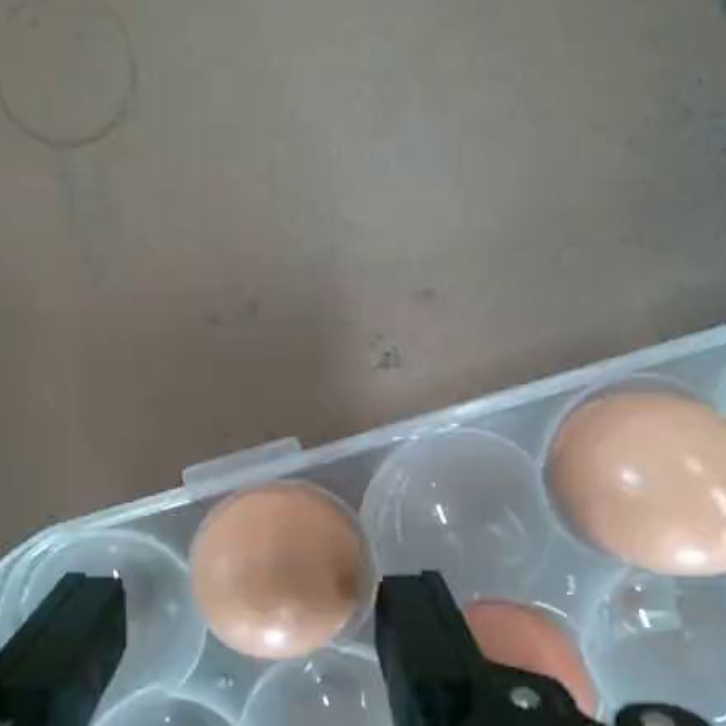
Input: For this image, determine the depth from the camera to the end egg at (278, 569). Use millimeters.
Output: Looks like 146 mm.
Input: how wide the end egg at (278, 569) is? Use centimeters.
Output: The end egg at (278, 569): about 4.4 cm.
